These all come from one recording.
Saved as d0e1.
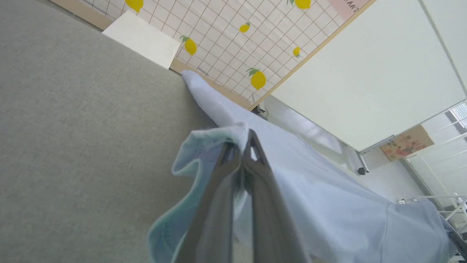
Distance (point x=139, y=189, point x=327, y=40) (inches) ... 34
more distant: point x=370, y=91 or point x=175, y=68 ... point x=370, y=91
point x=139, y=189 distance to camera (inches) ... 9
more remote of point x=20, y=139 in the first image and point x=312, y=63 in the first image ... point x=312, y=63 in the first image
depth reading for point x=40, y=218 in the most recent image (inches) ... 7
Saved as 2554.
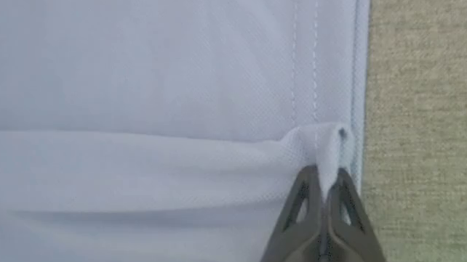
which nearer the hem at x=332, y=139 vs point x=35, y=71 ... hem at x=332, y=139
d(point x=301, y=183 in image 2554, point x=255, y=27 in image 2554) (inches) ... 2
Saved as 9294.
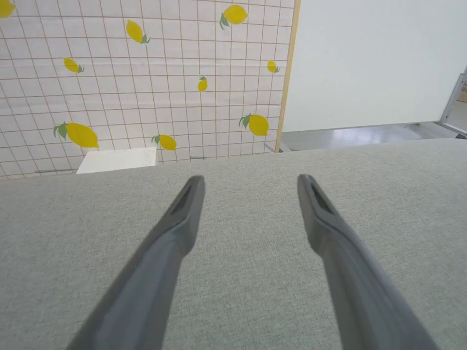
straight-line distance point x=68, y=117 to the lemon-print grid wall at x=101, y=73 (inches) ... 7
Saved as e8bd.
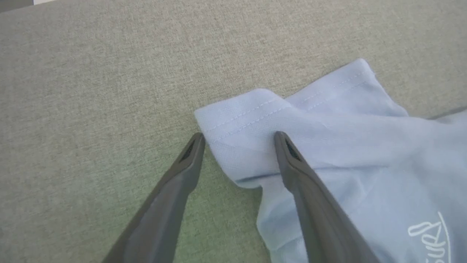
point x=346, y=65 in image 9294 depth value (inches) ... 41
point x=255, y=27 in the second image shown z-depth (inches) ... 4
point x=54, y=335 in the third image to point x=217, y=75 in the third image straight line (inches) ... 30
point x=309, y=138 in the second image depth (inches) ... 4
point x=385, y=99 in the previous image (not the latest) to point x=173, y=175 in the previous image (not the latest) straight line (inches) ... 51
